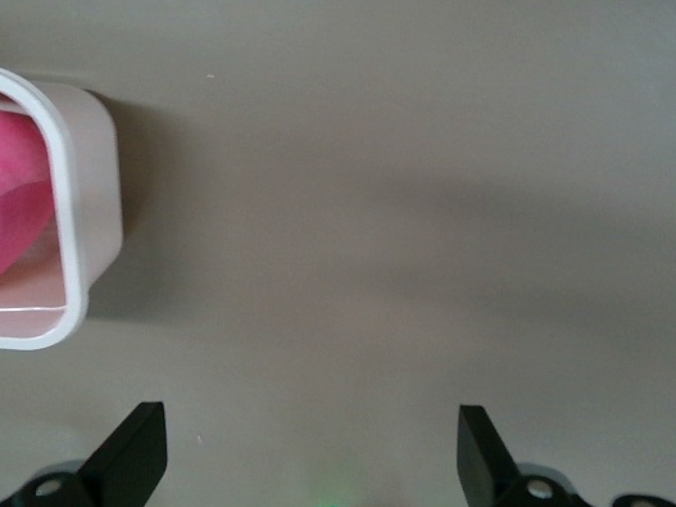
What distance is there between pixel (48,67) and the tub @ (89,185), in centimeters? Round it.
15 centimeters
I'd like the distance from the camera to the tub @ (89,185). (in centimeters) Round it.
43 centimeters
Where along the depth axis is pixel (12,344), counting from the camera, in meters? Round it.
0.43 meters
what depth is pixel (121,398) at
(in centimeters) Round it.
63 centimeters
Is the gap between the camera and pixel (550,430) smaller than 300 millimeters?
No
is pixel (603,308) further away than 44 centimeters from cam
Yes
